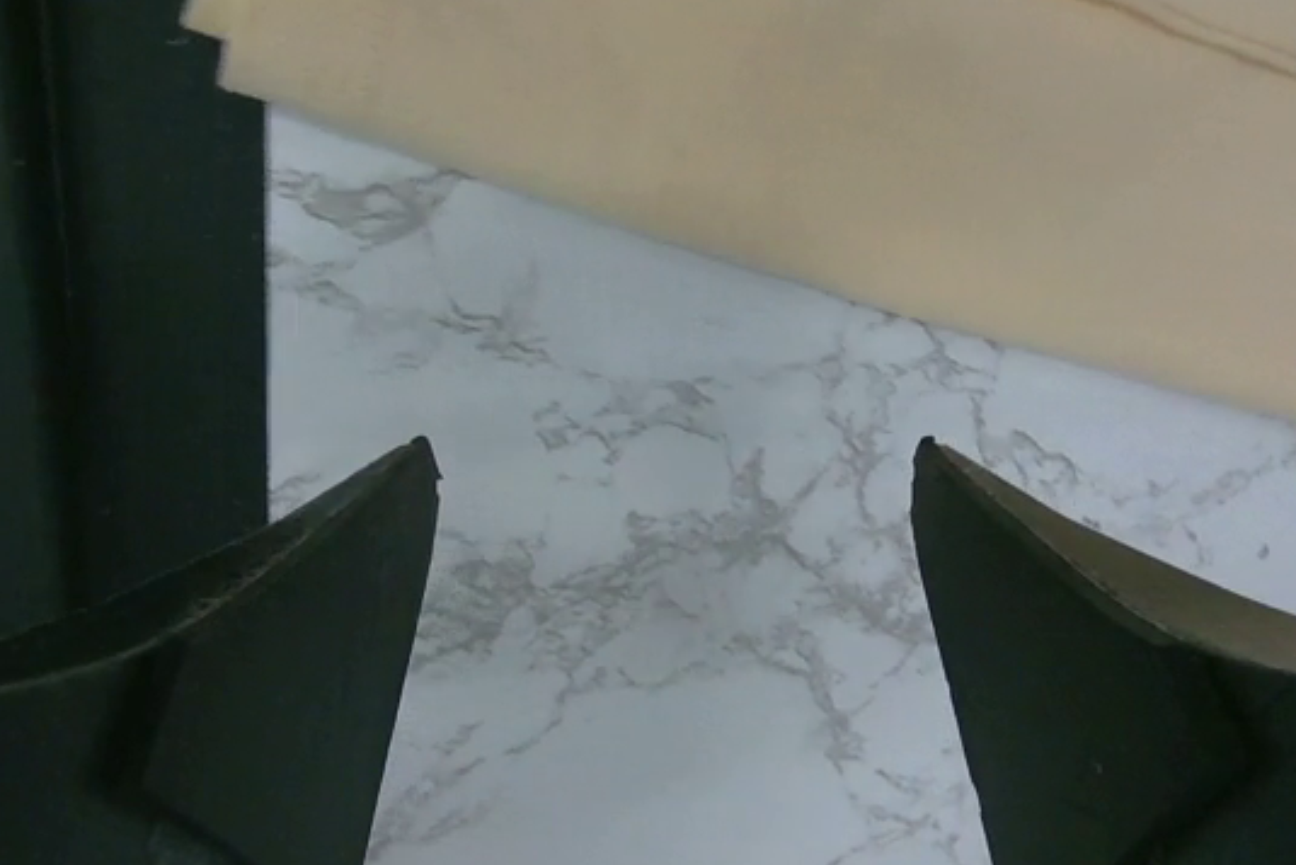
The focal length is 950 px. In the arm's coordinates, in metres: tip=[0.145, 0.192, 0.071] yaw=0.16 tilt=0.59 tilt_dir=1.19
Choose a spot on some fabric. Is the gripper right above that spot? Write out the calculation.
Fabric: pixel (1035, 52)
Spot straight below the gripper: (573, 329)
Error right in the picture ≈ 0.112 m
Error up in the picture ≈ 0.056 m
Picture right, in the arm's axes = (cos(yaw), sin(yaw)) = (cos(0.16), sin(0.16)) = (0.987, 0.159)
Picture up, in the arm's axes = (-sin(yaw), cos(yaw)) = (-0.159, 0.987)
Move = error right * picture right + error up * picture up = 0.112 * (0.987, 0.159) + 0.056 * (-0.159, 0.987) = (0.102, 0.073) m
Goal = tip + move = (0.145, 0.192) + (0.102, 0.073) = (0.247, 0.265) m
Distance to move = sqrt(0.102^2 + 0.073^2) = 0.125 m
Lined up (within 0.02 m)? 0.125 >= 0.02, so no
